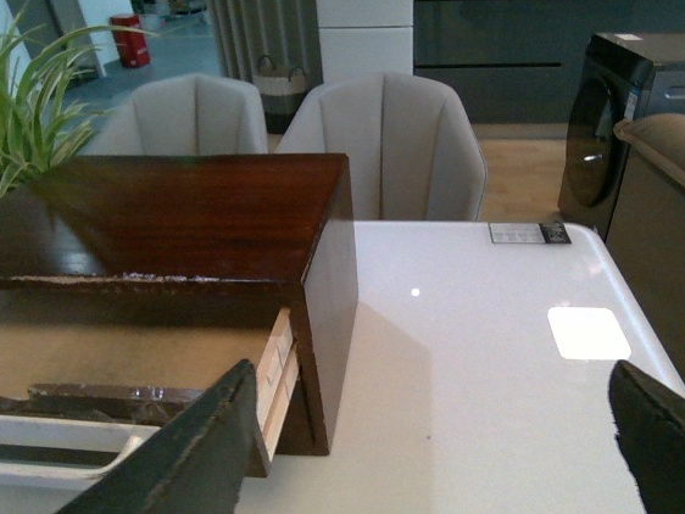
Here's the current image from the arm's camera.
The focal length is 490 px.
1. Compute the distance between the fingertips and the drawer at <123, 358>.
0.386 m
